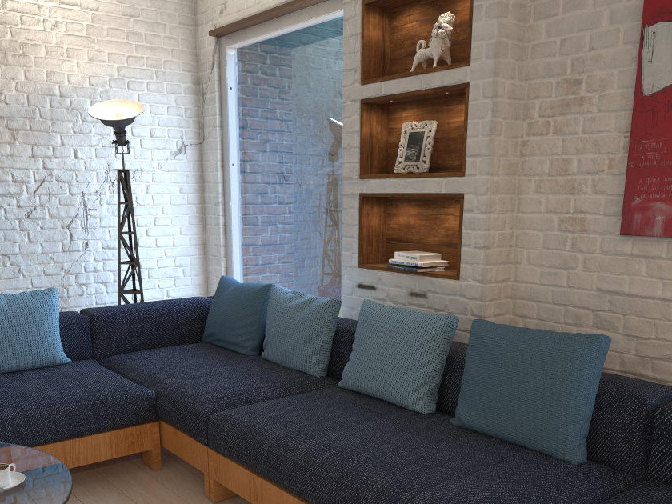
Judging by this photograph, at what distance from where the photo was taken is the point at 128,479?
303 centimetres

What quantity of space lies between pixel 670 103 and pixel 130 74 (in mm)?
3476

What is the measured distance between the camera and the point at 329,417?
2.61 metres

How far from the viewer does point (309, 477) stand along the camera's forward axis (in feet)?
7.27

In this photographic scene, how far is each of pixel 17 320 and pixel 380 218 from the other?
1.86m

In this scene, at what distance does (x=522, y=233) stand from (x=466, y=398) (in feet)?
2.87

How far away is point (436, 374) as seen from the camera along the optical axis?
107 inches

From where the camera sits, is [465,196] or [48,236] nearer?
[465,196]

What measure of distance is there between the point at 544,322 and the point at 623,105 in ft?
2.90

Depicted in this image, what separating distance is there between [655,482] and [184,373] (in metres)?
2.11

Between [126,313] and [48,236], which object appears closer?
[126,313]

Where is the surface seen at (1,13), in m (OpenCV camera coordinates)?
(-1.96, -1.38, 4.34)

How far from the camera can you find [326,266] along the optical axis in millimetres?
4280

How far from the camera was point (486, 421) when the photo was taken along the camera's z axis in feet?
7.85

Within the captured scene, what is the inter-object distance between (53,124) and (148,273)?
1125 mm

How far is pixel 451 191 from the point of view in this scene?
3.12 meters

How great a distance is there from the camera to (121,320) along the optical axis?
12.5 ft

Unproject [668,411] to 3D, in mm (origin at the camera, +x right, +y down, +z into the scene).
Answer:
(1019, 486, 2103)

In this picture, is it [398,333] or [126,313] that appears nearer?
[398,333]

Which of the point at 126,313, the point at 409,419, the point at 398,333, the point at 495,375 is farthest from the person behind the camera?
the point at 126,313

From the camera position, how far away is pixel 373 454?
7.28ft

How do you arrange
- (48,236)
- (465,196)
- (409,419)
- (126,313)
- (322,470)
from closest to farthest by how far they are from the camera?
(322,470)
(409,419)
(465,196)
(126,313)
(48,236)

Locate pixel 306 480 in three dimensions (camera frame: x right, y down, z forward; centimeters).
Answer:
(-10, 75, 222)
